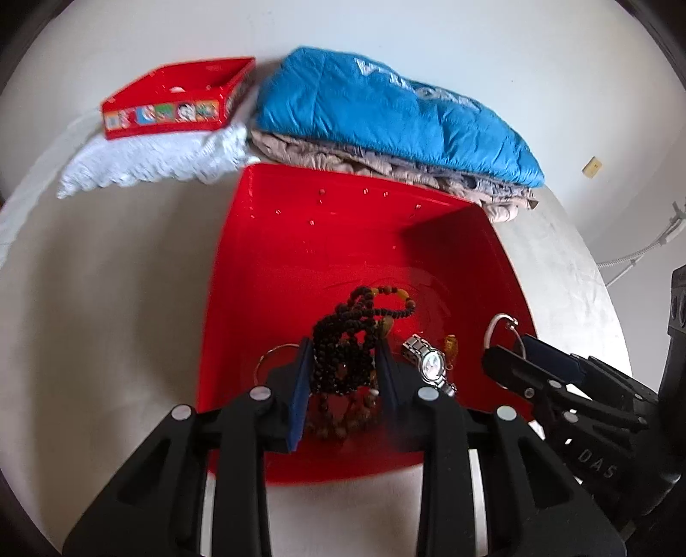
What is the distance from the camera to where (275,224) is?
0.26 metres

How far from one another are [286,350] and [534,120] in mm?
823

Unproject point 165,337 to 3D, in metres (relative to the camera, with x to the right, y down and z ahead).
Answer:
(-0.142, 0.045, 0.171)

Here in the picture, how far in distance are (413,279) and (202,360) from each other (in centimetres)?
21.3

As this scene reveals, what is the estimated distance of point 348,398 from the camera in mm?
186

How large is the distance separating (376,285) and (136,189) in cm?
31.1

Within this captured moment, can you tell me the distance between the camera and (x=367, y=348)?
11.1 cm

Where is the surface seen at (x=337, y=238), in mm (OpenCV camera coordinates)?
(-7, -44, 268)

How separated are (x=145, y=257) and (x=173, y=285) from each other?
49 millimetres

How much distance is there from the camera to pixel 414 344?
0.683ft

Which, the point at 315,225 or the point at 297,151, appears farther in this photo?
the point at 297,151

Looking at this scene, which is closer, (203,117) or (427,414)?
(427,414)

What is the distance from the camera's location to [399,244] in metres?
0.29

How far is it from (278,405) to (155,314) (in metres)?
0.17

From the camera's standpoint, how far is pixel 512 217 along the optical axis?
37.3cm

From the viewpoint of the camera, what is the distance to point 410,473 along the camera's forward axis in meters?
0.16

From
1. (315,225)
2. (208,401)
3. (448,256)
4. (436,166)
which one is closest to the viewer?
(208,401)

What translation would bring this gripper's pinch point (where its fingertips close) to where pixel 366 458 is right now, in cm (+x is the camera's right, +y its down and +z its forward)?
(1.7, 9.6, 3.2)

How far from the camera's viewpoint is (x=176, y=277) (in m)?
0.20

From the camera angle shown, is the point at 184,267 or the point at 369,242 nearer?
the point at 184,267

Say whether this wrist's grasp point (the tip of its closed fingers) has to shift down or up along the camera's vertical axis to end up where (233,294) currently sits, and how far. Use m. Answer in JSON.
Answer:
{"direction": "up", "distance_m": 0.024}

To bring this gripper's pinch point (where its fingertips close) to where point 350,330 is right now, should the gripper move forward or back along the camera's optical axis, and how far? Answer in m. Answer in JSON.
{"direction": "back", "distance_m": 0.020}

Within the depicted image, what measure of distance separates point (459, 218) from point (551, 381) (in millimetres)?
223

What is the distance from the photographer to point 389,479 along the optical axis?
0.519 feet

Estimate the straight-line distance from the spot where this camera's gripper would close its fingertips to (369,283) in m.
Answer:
0.13

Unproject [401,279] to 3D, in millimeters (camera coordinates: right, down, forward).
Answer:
(58, -2, 263)

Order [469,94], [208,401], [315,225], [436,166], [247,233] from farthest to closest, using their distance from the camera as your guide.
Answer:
[469,94]
[436,166]
[315,225]
[247,233]
[208,401]
